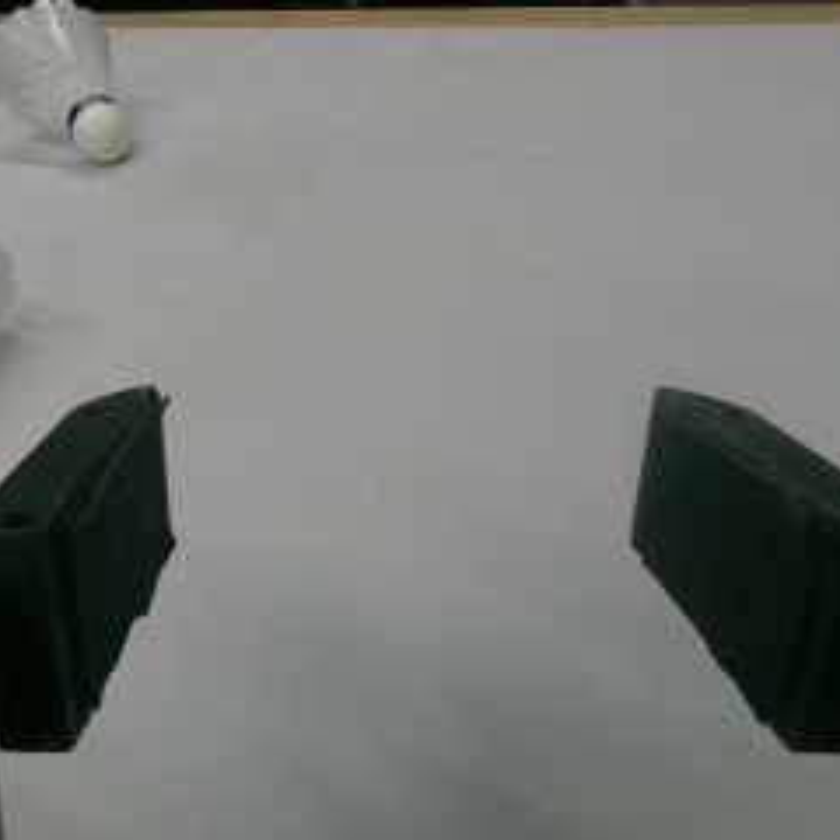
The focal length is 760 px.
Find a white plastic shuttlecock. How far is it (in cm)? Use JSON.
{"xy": [50, 43], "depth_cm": 34.2}
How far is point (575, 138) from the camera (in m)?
0.304
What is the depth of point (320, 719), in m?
0.142
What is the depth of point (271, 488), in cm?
18.7
